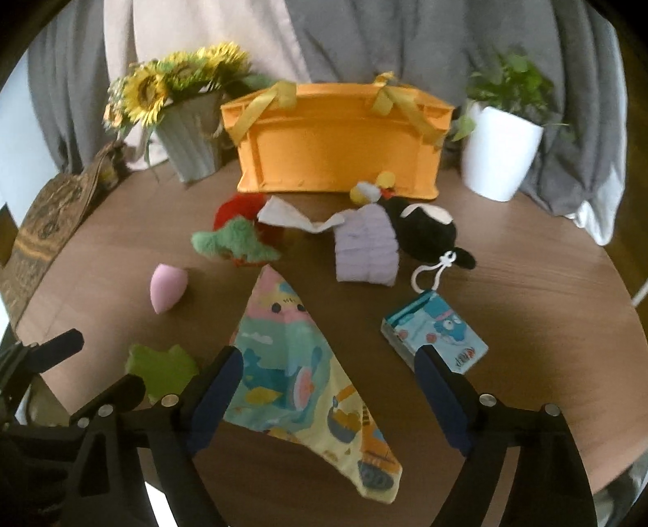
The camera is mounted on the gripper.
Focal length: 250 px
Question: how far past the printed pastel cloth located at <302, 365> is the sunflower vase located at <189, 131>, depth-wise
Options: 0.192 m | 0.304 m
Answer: 0.192 m

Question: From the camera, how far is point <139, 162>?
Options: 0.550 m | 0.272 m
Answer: 0.550 m

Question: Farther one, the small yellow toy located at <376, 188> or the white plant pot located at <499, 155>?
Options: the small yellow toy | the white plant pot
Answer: the white plant pot

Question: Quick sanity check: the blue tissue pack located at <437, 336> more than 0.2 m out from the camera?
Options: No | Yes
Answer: No

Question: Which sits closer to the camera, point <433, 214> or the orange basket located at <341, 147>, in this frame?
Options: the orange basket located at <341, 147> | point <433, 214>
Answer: point <433, 214>

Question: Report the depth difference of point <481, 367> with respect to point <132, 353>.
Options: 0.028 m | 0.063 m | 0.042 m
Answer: 0.028 m

